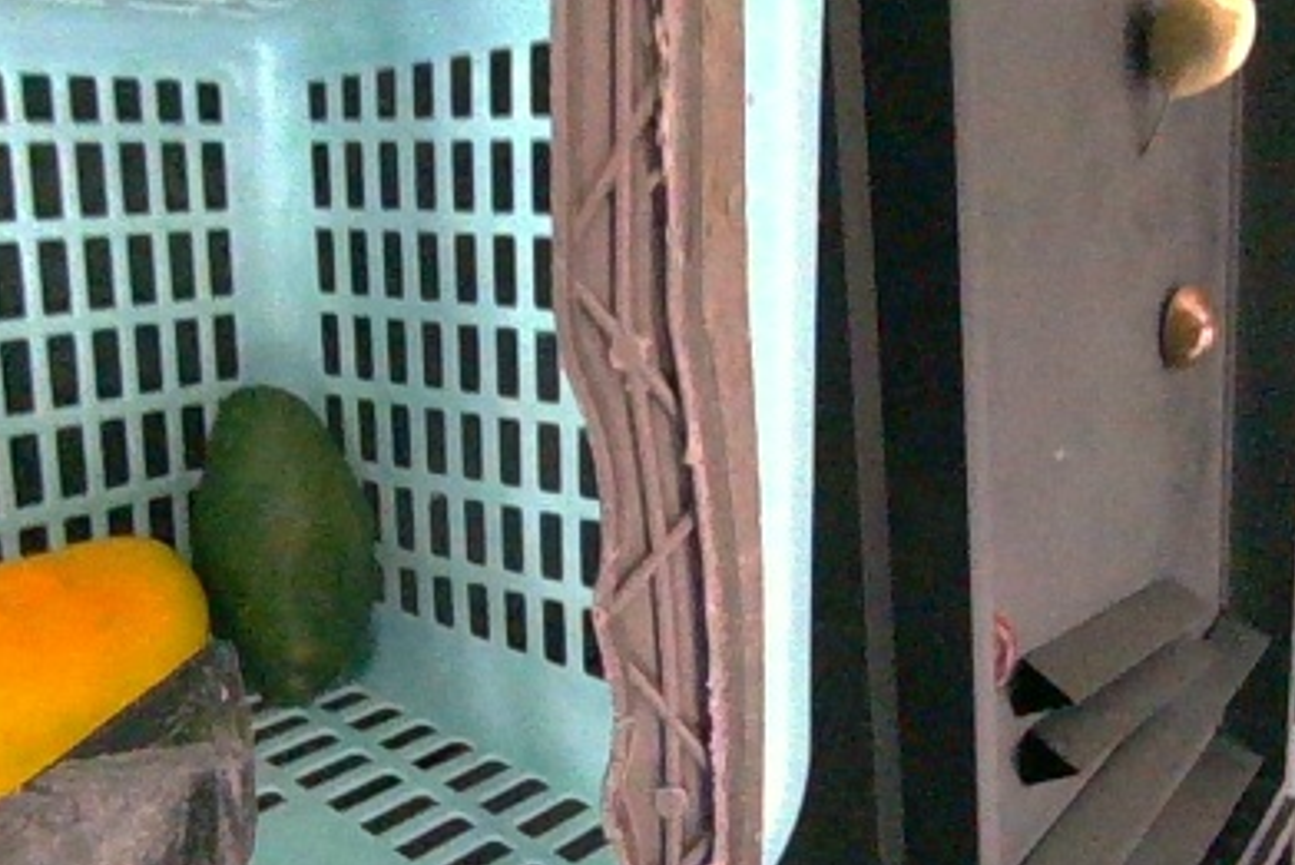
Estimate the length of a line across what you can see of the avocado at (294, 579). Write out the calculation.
True span ~ 9.6 cm
Opposite edges: (236, 393), (329, 687)
Apparent span = sqrt((329 - 236)**2 + (687 - 393)**2) = 308 px
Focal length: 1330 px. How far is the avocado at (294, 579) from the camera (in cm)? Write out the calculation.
Depth = focal length * true span / apparent span = 1330 * 9.6 / 308 = 41.5 cm
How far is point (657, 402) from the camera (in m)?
0.129
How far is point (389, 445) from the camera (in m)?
0.430
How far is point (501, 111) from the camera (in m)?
0.380
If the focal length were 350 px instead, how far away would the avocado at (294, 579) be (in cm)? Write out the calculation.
Depth = focal length * true span / apparent span = 350 * 9.6 / 308 = 10.9 cm
